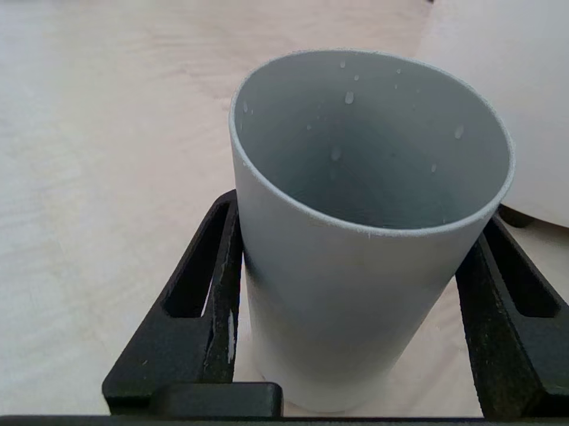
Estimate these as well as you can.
What depth would a depth sensor at the camera report for the point at (40, 55)? -> 0.295m
Find the distance between the point at (56, 274) and the camera. -> 0.168m
Tell me the distance between the camera and the point at (9, 75). -> 0.271m
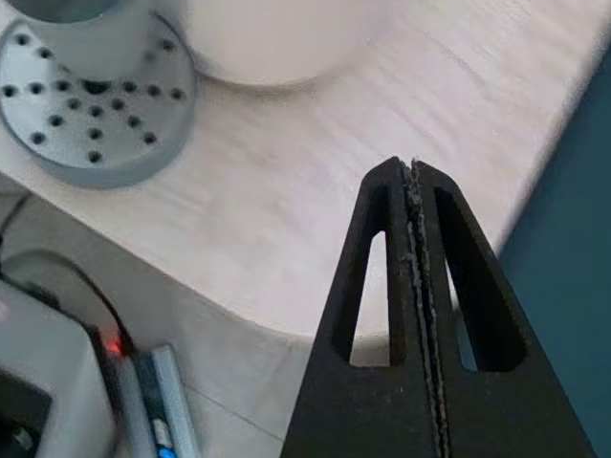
What depth would a depth sensor at the camera report for the point at (329, 244)? -> 0.453m
Find the distance between the round perforated drip tray @ (103, 120) and the camera. -> 0.396m
Tell me the distance between the camera and the point at (30, 275). -> 1.150m
